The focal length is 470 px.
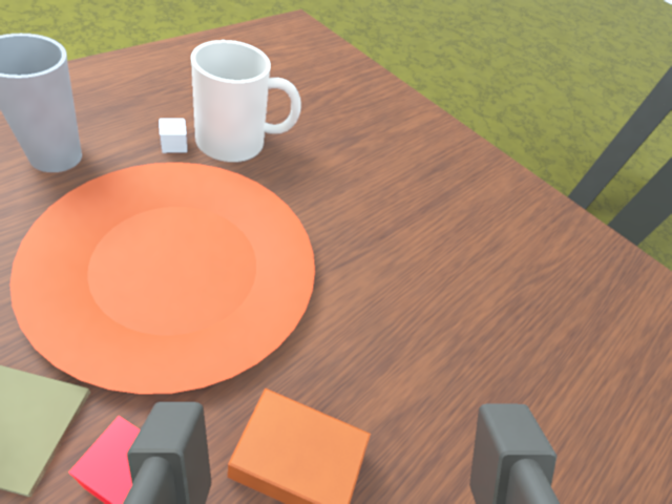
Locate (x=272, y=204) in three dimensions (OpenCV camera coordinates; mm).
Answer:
(-64, -48, 470)

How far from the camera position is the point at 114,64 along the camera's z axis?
58.8cm

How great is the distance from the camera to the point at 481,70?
230.9 centimetres

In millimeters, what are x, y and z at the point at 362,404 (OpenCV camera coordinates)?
(21, 121, 371)

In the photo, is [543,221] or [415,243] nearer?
[415,243]

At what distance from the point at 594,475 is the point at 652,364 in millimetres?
145

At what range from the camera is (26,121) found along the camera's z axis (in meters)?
0.406

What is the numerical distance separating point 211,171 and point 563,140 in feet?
6.460

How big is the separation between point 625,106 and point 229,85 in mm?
2538

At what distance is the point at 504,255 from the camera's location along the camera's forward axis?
1.659 feet

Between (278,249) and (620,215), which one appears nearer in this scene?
(278,249)

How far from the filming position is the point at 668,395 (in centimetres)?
43.2

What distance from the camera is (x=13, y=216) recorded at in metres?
0.419

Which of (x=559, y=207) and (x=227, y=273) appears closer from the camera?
(x=227, y=273)

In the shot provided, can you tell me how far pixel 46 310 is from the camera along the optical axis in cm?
35.8

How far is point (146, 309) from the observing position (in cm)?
38.3

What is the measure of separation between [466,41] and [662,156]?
1104mm

